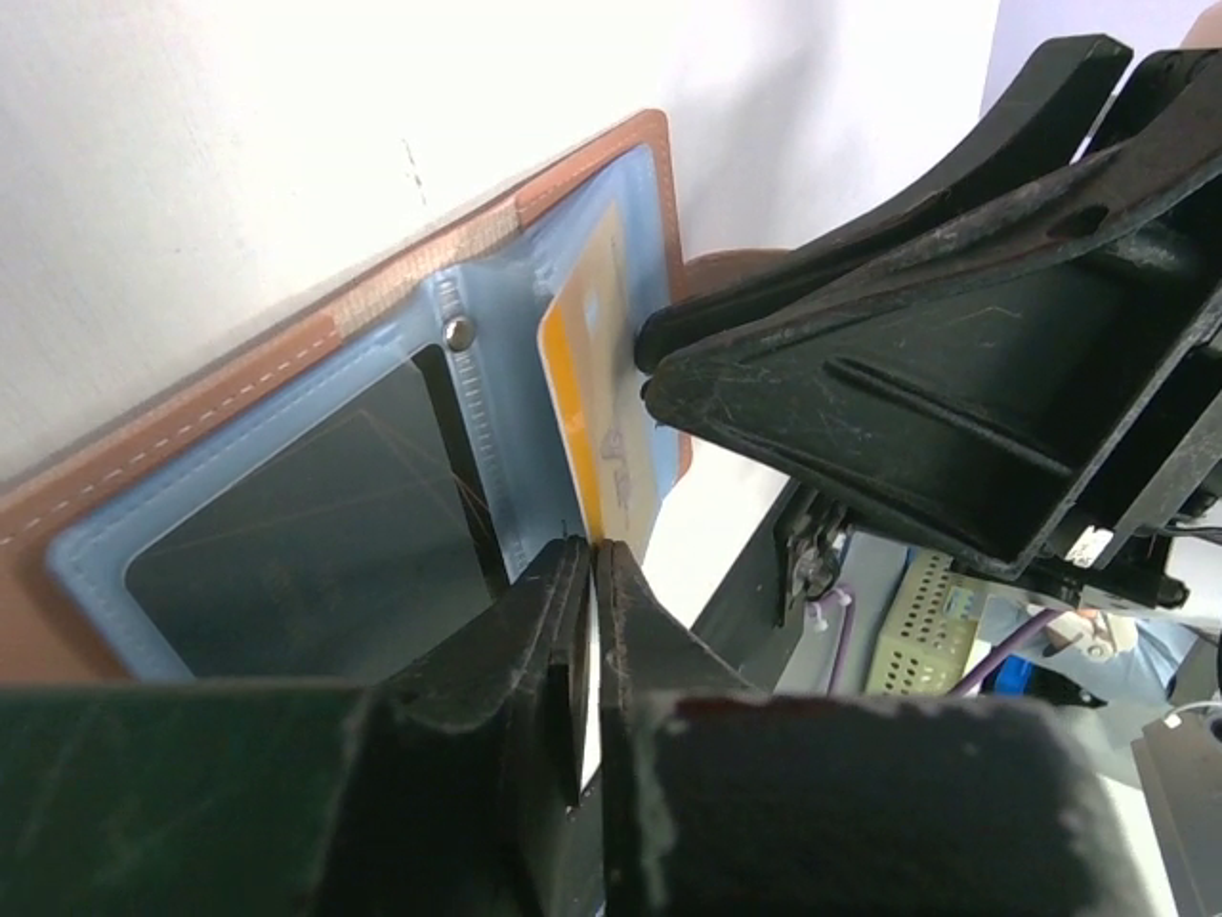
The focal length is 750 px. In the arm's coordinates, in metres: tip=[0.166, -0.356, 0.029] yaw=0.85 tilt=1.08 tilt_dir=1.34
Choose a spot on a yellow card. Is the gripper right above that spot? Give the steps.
Yellow card: pixel (583, 329)
Where the gripper would land: (539, 527)
Gap right in the picture: about 0.006 m
Gap up in the picture: about 0.041 m
Picture right, in the arm's axes = (cos(yaw), sin(yaw)) = (cos(0.85), sin(0.85)) = (0.660, 0.751)
Picture up, in the arm's axes = (-sin(yaw), cos(yaw)) = (-0.751, 0.660)
Move = gap right * picture right + gap up * picture up = 0.006 * (0.660, 0.751) + 0.041 * (-0.751, 0.660) = (-0.027, 0.032) m
Goal = tip + move = (0.166, -0.356) + (-0.027, 0.032) = (0.139, -0.324) m
Length of the move = sqrt((-0.027)^2 + 0.032^2) = 0.042 m
Lined up (within 0.02 m)? 0.042 >= 0.02, so no
